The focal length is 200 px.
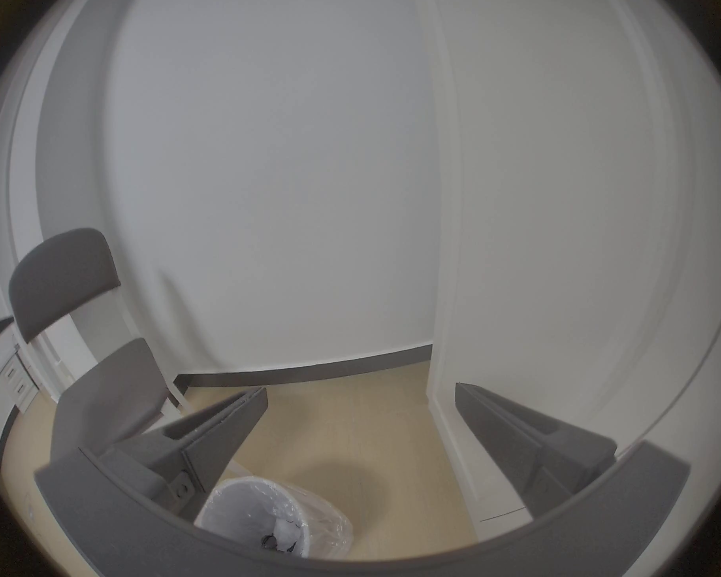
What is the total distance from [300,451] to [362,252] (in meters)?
0.658

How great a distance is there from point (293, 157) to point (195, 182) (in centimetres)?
29.6

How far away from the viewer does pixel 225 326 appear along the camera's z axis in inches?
25.34

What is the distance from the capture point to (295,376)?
769 millimetres

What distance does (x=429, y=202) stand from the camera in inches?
21.43

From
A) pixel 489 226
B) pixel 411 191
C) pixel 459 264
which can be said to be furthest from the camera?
pixel 411 191

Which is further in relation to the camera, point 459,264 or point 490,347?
point 459,264

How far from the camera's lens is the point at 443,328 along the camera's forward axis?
41.4 centimetres

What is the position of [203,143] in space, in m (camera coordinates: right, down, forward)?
(-0.429, -0.395, 0.394)

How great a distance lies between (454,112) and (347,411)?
836 millimetres

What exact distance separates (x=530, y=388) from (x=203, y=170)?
0.809 m

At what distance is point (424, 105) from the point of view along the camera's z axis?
1.388ft

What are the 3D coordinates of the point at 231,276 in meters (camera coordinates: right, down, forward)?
(-0.403, -0.036, 0.572)

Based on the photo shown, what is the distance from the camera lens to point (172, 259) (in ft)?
1.692

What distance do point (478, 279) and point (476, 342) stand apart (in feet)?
0.334

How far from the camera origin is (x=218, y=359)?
0.705 meters

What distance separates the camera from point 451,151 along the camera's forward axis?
0.849 feet

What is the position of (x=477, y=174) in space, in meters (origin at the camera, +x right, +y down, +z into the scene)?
(0.152, -0.148, 0.222)

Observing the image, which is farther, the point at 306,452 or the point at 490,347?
the point at 306,452

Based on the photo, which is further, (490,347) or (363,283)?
(363,283)

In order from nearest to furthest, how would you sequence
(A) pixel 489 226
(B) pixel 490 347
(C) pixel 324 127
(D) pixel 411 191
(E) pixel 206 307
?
(A) pixel 489 226
(B) pixel 490 347
(C) pixel 324 127
(D) pixel 411 191
(E) pixel 206 307

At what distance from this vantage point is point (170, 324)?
24.09 inches

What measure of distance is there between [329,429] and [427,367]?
44.5 centimetres
